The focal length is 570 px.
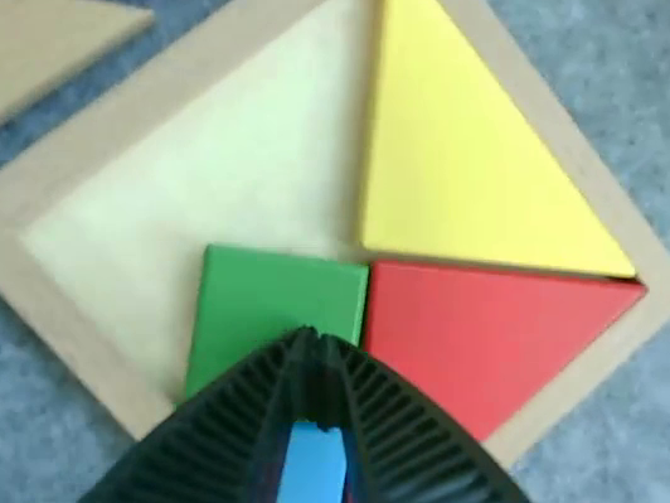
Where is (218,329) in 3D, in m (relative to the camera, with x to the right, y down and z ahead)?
(-0.024, 0.016, 0.120)

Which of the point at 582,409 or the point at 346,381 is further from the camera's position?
the point at 582,409

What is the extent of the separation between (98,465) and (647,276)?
0.433 feet

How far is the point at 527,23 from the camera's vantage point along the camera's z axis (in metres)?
0.14

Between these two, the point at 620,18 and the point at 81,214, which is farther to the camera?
the point at 620,18

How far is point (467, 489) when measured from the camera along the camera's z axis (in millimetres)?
82

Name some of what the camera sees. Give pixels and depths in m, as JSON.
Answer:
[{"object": "yellow triangle", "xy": [464, 179], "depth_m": 0.127}, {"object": "square wooden tray", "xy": [23, 280], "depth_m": 0.113}, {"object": "tray floor", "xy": [251, 153], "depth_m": 0.124}, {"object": "red triangle", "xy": [489, 330], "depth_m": 0.129}, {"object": "green square", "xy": [276, 304], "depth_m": 0.121}]

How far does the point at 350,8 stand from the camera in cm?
12.6

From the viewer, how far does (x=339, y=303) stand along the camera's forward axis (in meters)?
0.12

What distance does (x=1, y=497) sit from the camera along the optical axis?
12.2 centimetres

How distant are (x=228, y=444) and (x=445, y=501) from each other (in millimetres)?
34

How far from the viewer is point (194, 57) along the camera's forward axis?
11.8 cm

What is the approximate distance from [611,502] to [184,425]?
0.373 feet

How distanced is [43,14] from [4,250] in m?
0.05

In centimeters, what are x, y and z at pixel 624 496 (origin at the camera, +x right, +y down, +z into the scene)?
(7.4, 6.2, 14.5)

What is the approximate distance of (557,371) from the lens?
132 mm

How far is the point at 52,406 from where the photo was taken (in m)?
0.12
